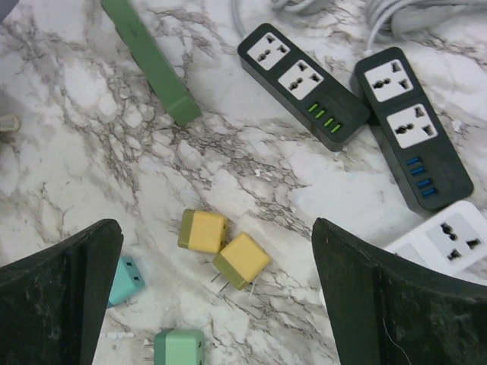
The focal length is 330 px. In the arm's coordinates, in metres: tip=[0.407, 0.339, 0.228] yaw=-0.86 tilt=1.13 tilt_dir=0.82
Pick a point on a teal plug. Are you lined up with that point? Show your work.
Teal plug: at (178, 347)
Going straight down, the gripper lands at: (261, 247)
Offset right in the picture: about -0.085 m
Offset up in the picture: about -0.096 m
Picture right, in the arm's axes = (cos(yaw), sin(yaw)) = (cos(-0.86), sin(-0.86)) = (0.652, -0.758)
Picture up, in the arm's axes = (-sin(yaw), cos(yaw)) = (0.758, 0.652)
Move = offset right * picture right + offset up * picture up = -0.085 * (0.652, -0.758) + (-0.096) * (0.758, 0.652) = (-0.128, 0.002) m
Goal = tip + move = (0.407, 0.339) + (-0.128, 0.002) = (0.279, 0.341) m
Length of the move = sqrt((-0.128)^2 + 0.002^2) = 0.128 m
Lined up (within 0.02 m)? 0.128 >= 0.02, so no
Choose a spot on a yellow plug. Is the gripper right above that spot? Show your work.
Yellow plug: at (203, 228)
Going straight down, the gripper lands at: (261, 247)
Offset right in the picture: about -0.058 m
Offset up in the picture: about 0.020 m
Picture right, in the arm's axes = (cos(yaw), sin(yaw)) = (cos(-0.86), sin(-0.86)) = (0.652, -0.758)
Picture up, in the arm's axes = (-sin(yaw), cos(yaw)) = (0.758, 0.652)
Move = offset right * picture right + offset up * picture up = -0.058 * (0.652, -0.758) + 0.020 * (0.758, 0.652) = (-0.023, 0.057) m
Goal = tip + move = (0.407, 0.339) + (-0.023, 0.057) = (0.384, 0.396) m
Length of the move = sqrt((-0.023)^2 + 0.057^2) = 0.061 m
Lined up (within 0.02 m)? 0.061 >= 0.02, so no
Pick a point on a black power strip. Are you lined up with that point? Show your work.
Black power strip: at (319, 102)
Going straight down, the gripper lands at: (261, 247)
Offset right in the picture: about 0.065 m
Offset up in the picture: about 0.143 m
Picture right, in the arm's axes = (cos(yaw), sin(yaw)) = (cos(-0.86), sin(-0.86)) = (0.652, -0.758)
Picture up, in the arm's axes = (-sin(yaw), cos(yaw)) = (0.758, 0.652)
Move = offset right * picture right + offset up * picture up = 0.065 * (0.652, -0.758) + 0.143 * (0.758, 0.652) = (0.151, 0.044) m
Goal = tip + move = (0.407, 0.339) + (0.151, 0.044) = (0.558, 0.383) m
Length of the move = sqrt(0.151^2 + 0.044^2) = 0.157 m
Lined up (within 0.02 m)? 0.157 >= 0.02, so no
